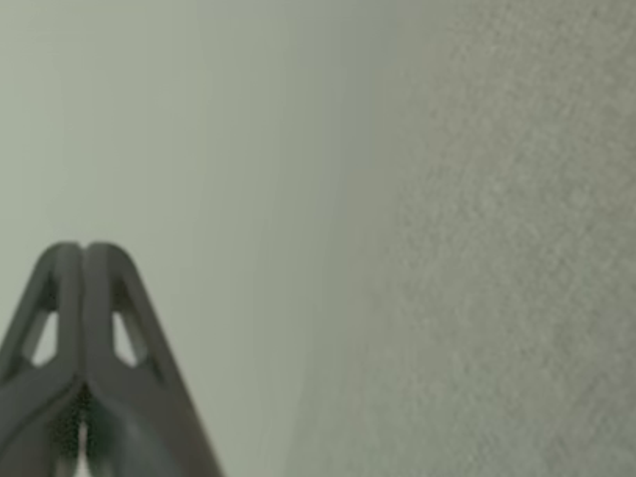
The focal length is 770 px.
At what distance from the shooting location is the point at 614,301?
0.748 feet

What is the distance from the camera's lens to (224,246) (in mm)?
843

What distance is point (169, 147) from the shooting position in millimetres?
752

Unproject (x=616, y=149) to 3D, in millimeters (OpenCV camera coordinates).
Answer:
(75, -24, 230)

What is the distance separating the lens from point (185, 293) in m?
0.875

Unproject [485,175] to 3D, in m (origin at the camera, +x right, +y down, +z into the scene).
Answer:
(0.056, -0.022, 0.295)

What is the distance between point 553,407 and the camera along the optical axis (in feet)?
0.822

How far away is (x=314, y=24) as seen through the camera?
0.708m

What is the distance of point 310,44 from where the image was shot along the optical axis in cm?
72.1

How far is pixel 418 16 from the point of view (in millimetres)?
383

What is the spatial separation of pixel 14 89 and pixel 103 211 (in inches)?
6.55

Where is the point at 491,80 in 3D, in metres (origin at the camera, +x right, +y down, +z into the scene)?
(0.058, -0.056, 0.296)

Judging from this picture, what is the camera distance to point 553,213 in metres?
0.256

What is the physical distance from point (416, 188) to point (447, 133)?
0.036 meters
